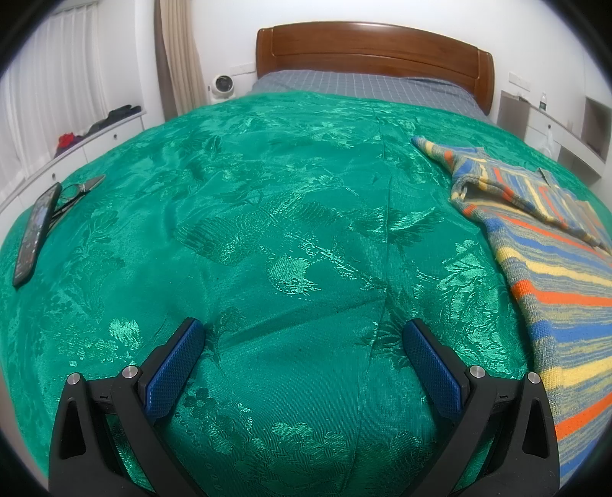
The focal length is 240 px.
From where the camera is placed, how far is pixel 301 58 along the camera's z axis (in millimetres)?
1299

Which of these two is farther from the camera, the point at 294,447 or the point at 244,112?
the point at 244,112

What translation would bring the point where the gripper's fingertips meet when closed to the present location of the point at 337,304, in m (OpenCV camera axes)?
(0.015, -0.013, -0.028)

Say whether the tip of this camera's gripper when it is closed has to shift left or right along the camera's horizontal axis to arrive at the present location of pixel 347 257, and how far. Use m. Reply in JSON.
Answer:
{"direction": "right", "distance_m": 0.023}

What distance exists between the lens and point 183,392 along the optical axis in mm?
75

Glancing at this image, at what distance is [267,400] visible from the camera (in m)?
0.075

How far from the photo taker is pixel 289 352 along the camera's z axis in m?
0.088

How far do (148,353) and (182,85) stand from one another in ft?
7.590

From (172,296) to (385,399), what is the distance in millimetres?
110

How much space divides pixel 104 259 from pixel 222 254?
9.6 centimetres

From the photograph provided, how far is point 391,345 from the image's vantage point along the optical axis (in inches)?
3.55

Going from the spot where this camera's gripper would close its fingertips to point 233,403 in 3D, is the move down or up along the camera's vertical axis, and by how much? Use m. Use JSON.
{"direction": "down", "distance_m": 0.021}

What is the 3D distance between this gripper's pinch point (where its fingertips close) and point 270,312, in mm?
35

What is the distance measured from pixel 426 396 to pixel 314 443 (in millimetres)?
46

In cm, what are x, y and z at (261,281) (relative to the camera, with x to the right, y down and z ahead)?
(-2.0, 1.3, 11.2)

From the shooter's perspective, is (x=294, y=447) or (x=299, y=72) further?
(x=299, y=72)

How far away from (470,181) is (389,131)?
198mm

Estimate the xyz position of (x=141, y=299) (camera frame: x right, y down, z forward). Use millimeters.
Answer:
(-87, 25, 105)

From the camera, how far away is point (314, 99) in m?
0.631

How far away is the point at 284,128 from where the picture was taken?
320mm

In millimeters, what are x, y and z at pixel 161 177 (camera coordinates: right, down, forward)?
(-156, -84, 218)

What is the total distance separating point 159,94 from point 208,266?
7.587 feet

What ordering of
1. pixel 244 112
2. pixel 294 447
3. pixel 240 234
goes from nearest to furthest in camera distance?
pixel 294 447 → pixel 240 234 → pixel 244 112

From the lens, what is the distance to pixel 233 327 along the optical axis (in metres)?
0.096

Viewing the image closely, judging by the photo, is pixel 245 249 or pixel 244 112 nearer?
pixel 245 249

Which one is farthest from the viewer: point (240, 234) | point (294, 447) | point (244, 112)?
point (244, 112)

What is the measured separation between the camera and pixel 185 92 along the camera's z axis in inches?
61.41
